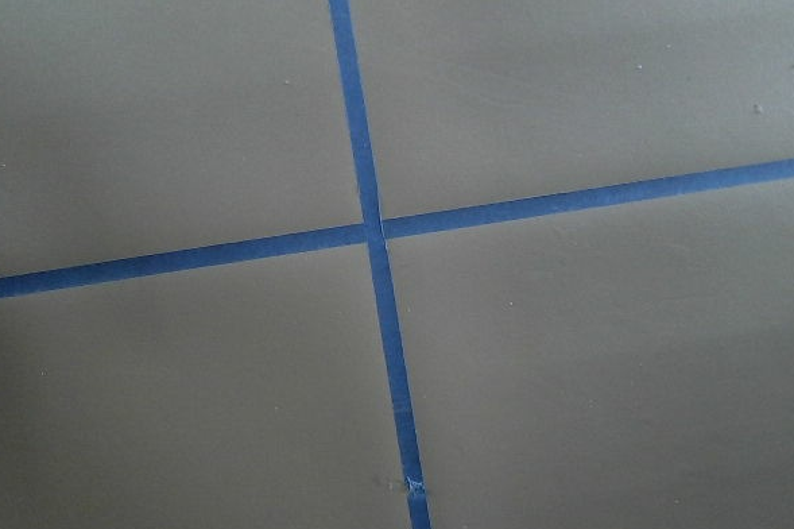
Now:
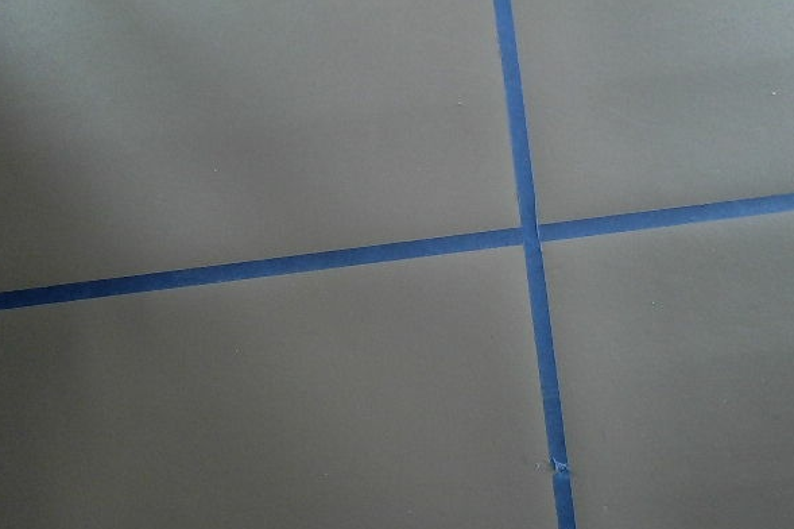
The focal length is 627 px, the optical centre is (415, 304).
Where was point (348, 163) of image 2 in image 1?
[160, 154]
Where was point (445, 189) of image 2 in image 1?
[275, 181]
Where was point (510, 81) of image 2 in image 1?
[344, 56]
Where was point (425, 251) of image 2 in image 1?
[254, 253]
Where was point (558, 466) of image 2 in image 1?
[413, 485]
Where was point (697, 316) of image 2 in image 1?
[560, 316]
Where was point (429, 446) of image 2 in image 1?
[269, 470]
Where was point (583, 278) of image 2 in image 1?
[433, 279]
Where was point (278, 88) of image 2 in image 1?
[72, 66]
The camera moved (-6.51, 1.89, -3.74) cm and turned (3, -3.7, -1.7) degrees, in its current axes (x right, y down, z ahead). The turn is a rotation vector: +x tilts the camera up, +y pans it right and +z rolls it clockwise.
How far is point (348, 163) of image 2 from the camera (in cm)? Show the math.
In image 1: (160, 154)
Lens distortion: small
Corrected for the turn = (160, 154) rotated by (-3, 3.7, 1.7) degrees = (212, 185)
Shift in x = 212 − 348 = -136 px
Pixels from centre = 212 − 415 = -203 px
Depth = (focal length × move right − pixels from centre × move ahead) / shift = (627 × (-6.51) − (-203) × (-3.74)) / (-136) = (-4081.77 − 759.22) / (-136) = -4840.99 / (-136) = 35.6 cm
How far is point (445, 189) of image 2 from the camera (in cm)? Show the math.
In image 1: (275, 181)
Lens distortion: small
Corrected for the turn = (275, 181) rotated by (-3, 3.7, 1.7) degrees = (321, 213)
Shift in x = 321 − 445 = -124 px
Pixels from centre = 321 − 415 = -94 px
Depth = (focal length × move right − pixels from centre × move ahead) / shift = (627 × (-6.51) − (-94) × (-3.74)) / (-124) = (-4081.77 − 351.56) / (-124) = -4433.33 / (-124) = 35.8 cm
